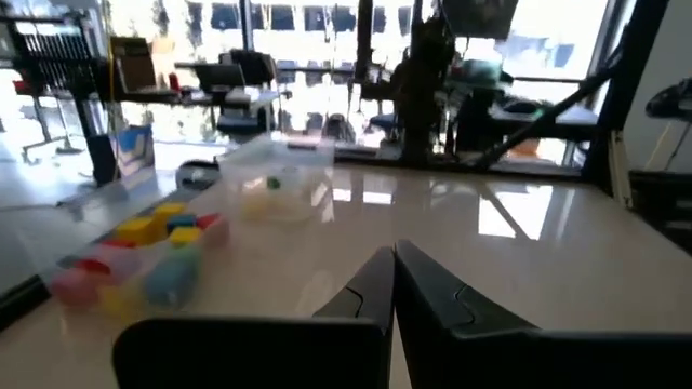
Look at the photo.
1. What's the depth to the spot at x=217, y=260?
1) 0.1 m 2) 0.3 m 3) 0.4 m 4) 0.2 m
3)
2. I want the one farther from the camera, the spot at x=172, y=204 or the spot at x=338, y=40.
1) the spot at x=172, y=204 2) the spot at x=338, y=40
2)
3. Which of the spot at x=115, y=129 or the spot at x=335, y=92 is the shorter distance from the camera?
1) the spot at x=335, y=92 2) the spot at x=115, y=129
2)
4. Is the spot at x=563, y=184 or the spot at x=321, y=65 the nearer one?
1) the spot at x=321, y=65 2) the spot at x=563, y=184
2)
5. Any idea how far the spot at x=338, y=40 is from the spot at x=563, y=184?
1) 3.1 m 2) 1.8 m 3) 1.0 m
1)
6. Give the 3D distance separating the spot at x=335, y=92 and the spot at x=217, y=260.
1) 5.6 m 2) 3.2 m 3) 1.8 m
2)
